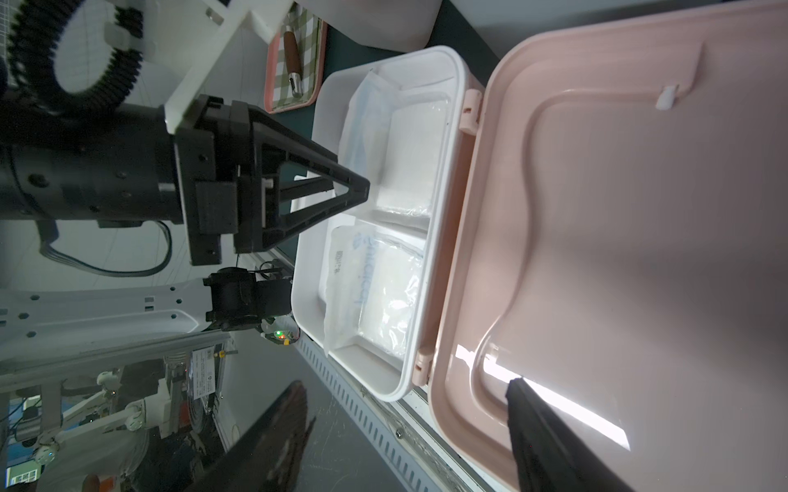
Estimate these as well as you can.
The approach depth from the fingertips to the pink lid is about 2.0 in.
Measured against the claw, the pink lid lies right.
